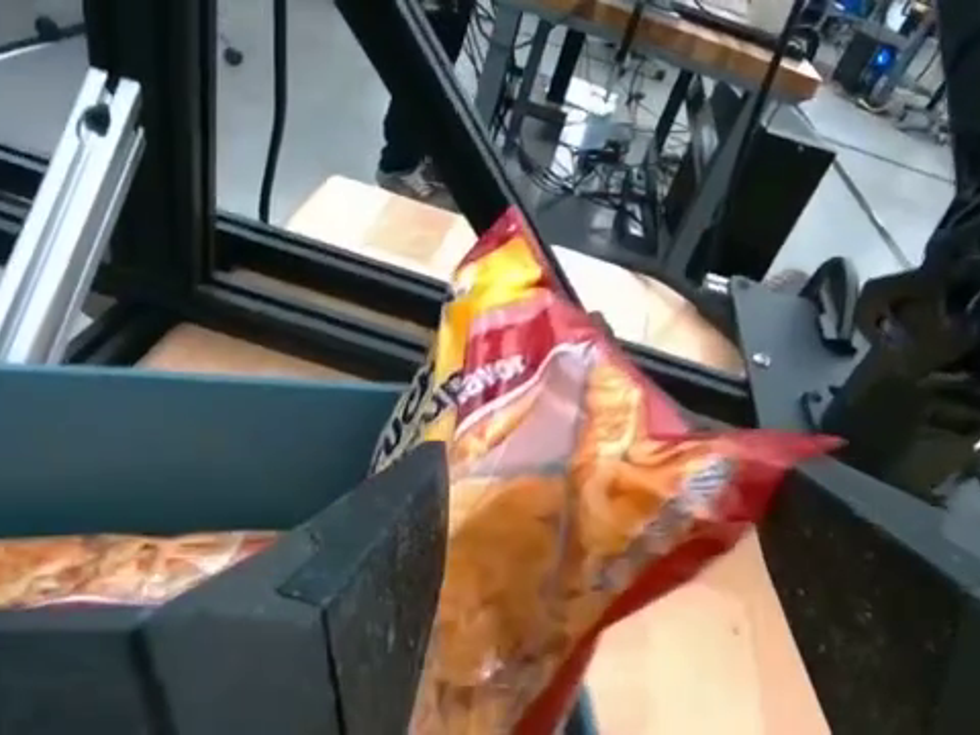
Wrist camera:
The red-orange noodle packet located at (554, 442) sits 0.5 inches from the gripper's fingertips.
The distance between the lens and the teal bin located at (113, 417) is 7.1 inches.
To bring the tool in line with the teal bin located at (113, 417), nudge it left.
